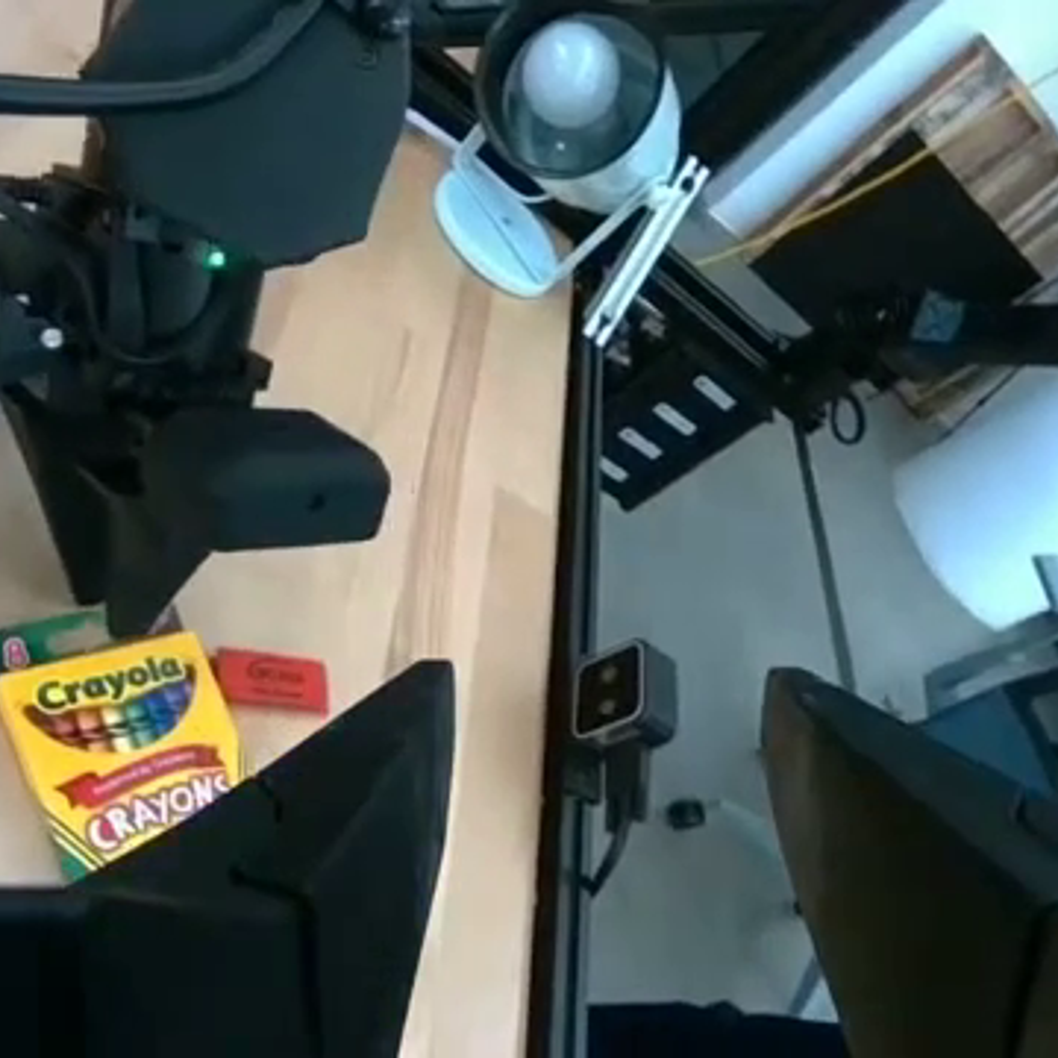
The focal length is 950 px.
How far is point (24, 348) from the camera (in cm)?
24.8
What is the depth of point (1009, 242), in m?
3.513
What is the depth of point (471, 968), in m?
0.385
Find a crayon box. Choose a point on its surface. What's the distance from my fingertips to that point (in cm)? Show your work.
Where the fingertips would meet: at (605, 705), depth ≈ 11.0 cm
Crayon box: at (113, 715), depth ≈ 32.3 cm
Forward = object depth - fingertip depth = 32.3 - 11.0 = 21.3 cm
Right of the fingertips ≈ -14.8 cm
Down from the fingertips ≈ 4.1 cm
Straight-line distance = √(forward² + right² + down²) = √(21.3² + (-14.8)² + 4.1²) = 26.3 cm
